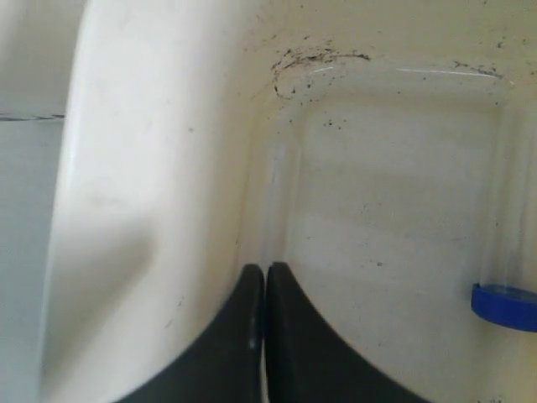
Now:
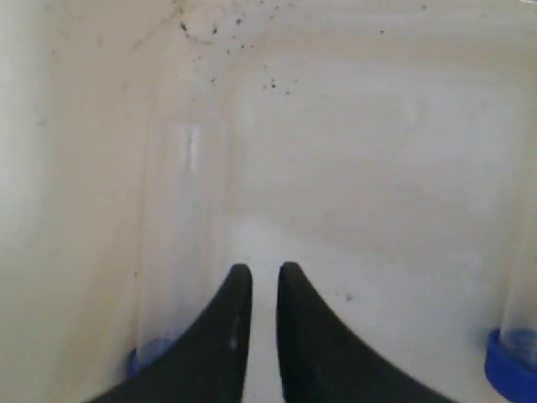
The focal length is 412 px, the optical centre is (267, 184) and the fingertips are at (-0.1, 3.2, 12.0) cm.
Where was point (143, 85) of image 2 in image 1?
[249, 122]
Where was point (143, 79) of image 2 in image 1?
[250, 118]
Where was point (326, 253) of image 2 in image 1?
[362, 234]
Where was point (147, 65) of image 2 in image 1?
[253, 111]
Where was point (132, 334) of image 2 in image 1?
[232, 280]
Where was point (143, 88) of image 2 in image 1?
[250, 124]
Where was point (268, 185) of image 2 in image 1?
[324, 188]
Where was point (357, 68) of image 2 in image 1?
[384, 113]
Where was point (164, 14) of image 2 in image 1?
[267, 81]
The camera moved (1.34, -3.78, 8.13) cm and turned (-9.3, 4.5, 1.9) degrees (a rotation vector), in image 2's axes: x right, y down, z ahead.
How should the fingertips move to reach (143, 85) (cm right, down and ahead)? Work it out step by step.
Same point in image 1: (249, 122)
Lens distortion: small
Corrected for the turn = (249, 122) rotated by (9.3, -4.5, -1.9) degrees = (212, 52)
Parallax in x = 212 - 143 = 69 px
Pixels from centre = 212 - 267 = -55 px
Depth = (focal length * move right - pixels from centre * move ahead) / parallax = (412 * 1.34 - (-55) * 8.13) / 69 = (552.08 - (-447.15)) / 69 = 999.23 / 69 = 14.5 cm
Right of the camera = (x - centre x) * depth / focal length = (143 - 267) * 14.5 / 412 = -4.4 cm
Down from the camera = (y - centre y) * depth / focal length = (85 - 184) * 14.5 / 412 = -3.5 cm
Offset = (right, down, depth) - fingertips = (-4.4, -3.5, 14.5) - (-0.1, 3.2, 12.0) = (-4.3, -6.7, 2.5) cm
Between the fingers? no
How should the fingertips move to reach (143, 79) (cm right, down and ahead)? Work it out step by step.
Same point in image 1: (250, 118)
Lens distortion: small
Corrected for the turn = (250, 118) rotated by (9.3, -4.5, -1.9) degrees = (213, 47)
Parallax in x = 213 - 143 = 70 px
Pixels from centre = 213 - 267 = -54 px
Depth = (focal length * move right - pixels from centre * move ahead) / parallax = (412 * 1.34 - (-54) * 8.13) / 70 = (552.08 - (-439.02)) / 70 = 991.1 / 70 = 14.2 cm
Right of the camera = (x - centre x) * depth / focal length = (143 - 267) * 14.2 / 412 = -4.3 cm
Down from the camera = (y - centre y) * depth / focal length = (79 - 184) * 14.2 / 412 = -3.6 cm
Offset = (right, down, depth) - fingertips = (-4.3, -3.6, 14.2) - (-0.1, 3.2, 12.0) = (-4.2, -6.8, 2.2) cm
Between the fingers? no
